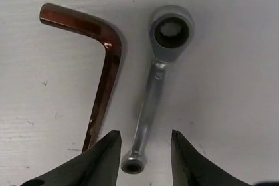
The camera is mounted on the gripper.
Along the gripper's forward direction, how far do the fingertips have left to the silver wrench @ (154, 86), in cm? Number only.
2.6

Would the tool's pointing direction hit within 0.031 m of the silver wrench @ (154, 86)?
yes

